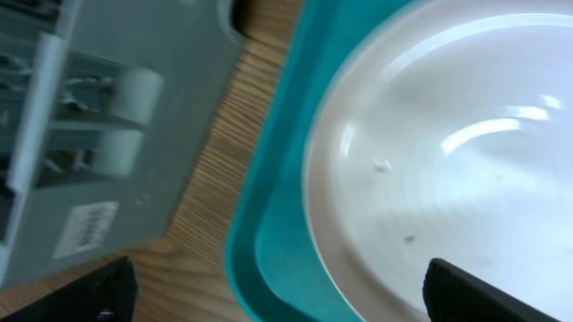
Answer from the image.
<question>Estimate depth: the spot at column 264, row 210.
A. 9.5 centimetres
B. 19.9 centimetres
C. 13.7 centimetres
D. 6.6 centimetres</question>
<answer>B. 19.9 centimetres</answer>
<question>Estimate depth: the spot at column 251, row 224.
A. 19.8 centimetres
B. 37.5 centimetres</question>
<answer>A. 19.8 centimetres</answer>
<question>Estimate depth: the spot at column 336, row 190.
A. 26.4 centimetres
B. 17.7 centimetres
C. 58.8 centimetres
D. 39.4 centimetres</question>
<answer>B. 17.7 centimetres</answer>
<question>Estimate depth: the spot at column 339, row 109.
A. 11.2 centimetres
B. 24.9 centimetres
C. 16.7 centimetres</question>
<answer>C. 16.7 centimetres</answer>
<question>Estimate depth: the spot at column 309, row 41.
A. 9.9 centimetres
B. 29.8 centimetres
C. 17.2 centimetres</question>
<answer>C. 17.2 centimetres</answer>
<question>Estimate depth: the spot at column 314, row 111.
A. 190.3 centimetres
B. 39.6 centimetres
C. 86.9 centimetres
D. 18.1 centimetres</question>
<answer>D. 18.1 centimetres</answer>
